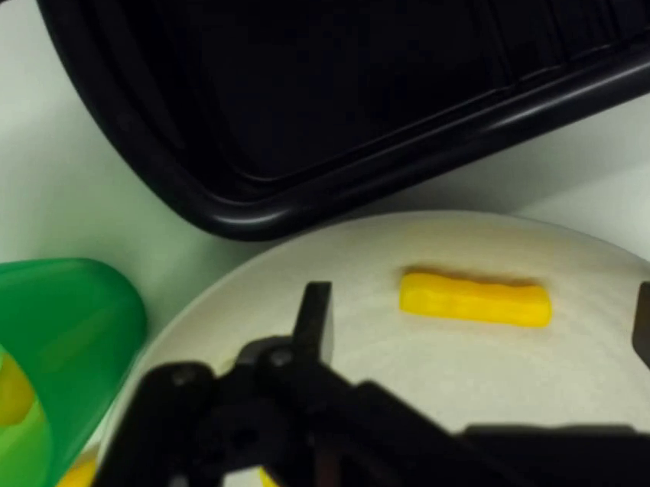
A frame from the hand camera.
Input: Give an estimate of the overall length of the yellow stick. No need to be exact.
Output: 5 centimetres
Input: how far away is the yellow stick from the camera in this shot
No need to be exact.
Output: 20 centimetres
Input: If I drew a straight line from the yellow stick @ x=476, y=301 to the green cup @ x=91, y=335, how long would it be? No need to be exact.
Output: 13 centimetres
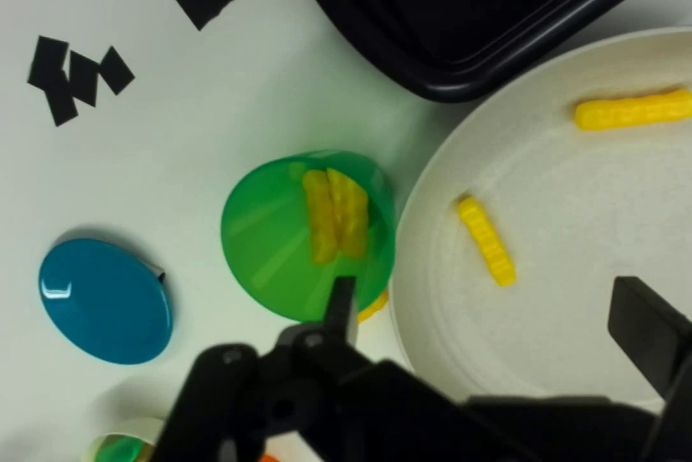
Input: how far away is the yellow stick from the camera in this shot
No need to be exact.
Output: 22 centimetres
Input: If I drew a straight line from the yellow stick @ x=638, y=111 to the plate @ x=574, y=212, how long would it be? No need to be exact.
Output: 6 centimetres
